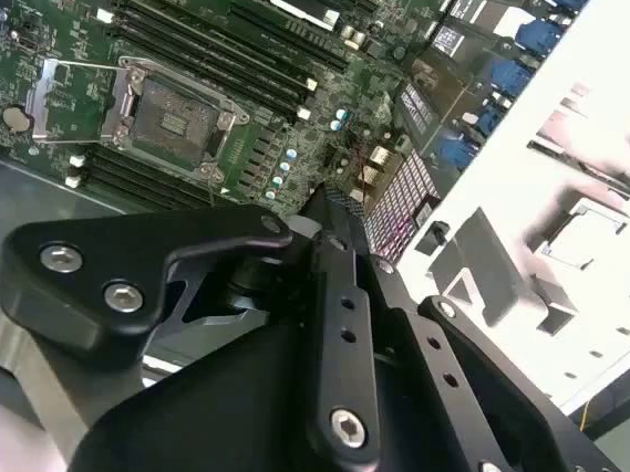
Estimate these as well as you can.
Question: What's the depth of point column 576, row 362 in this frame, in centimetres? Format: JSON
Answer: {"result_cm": 49.9}

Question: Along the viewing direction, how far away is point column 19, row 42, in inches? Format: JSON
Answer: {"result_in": 11.7}

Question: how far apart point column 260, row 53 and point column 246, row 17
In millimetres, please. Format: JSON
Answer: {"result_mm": 25}

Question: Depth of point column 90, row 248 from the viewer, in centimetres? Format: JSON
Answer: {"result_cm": 7.8}

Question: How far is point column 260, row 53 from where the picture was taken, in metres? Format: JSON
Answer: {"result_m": 0.311}

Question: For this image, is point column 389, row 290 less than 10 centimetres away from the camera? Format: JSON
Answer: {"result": false}

